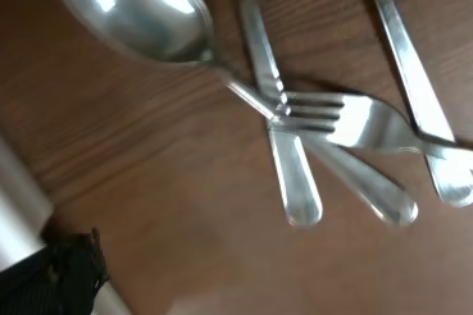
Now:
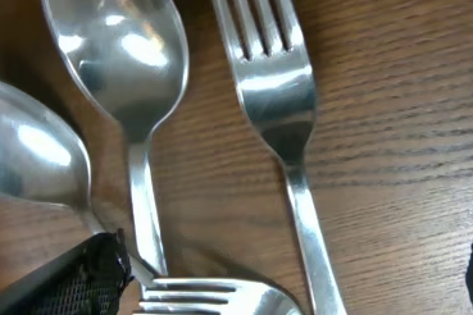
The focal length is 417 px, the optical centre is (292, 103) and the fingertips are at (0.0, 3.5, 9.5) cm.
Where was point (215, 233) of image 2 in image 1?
[320, 62]
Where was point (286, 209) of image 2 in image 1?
[375, 27]
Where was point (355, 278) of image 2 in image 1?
[445, 78]
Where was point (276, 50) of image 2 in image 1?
out of view
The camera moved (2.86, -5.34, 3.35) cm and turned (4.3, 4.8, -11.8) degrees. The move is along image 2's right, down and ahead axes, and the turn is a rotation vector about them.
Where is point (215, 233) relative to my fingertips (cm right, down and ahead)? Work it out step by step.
In image 1: (320, 62)
Lens distortion: small
Corrected for the turn = (320, 62) rotated by (-4.3, -4.8, 11.8) degrees = (290, 96)
Disparity in y = 96 − 233 = -137 px
Pixels from centre = 96 − 103 = -7 px
Depth = (focal length × move down − pixels from centre × move ahead) / disparity = (417 × (-5.34) − (-7) × 3.35) / (-137) = (-2226.78 − (-23.45)) / (-137) = -2203.33 / (-137) = 16.1 cm
Right of the camera = (x − centre x) × depth / focal length = (215 − 292) × 16.1 / 417 = -3.0 cm
Down from the camera = (y − centre y) × depth / focal length = (233 − 103) × 16.1 / 417 = 5.0 cm
From the fingertips = (right, down, depth) − fingertips = (-3.0, 5.0, 16.1) − (0.0, 3.5, 9.5) = (-3.0, 1.5, 6.6) cm
Would closing now pinch that exact spot? no
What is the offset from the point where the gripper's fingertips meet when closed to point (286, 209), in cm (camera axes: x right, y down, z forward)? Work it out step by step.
In image 1: (375, 27)
Lens distortion: small
Corrected for the turn = (375, 27) rotated by (-4.3, -4.8, 11.8) degrees = (349, 74)
Disparity in y = 74 − 209 = -135 px
Pixels from centre = 74 − 103 = -29 px
Depth = (focal length × move down − pixels from centre × move ahead) / disparity = (417 × (-5.34) − (-29) × 3.35) / (-135) = (-2226.78 − (-97.15)) / (-135) = -2129.63 / (-135) = 15.8 cm
Right of the camera = (x − centre x) × depth / focal length = (286 − 292) × 15.8 / 417 = -0.2 cm
Down from the camera = (y − centre y) × depth / focal length = (209 − 103) × 15.8 / 417 = 4.0 cm
From the fingertips = (right, down, depth) − fingertips = (-0.2, 4.0, 15.8) − (0.0, 3.5, 9.5) = (-0.2, 0.5, 6.3) cm
Would closing now pinch that exact spot? no
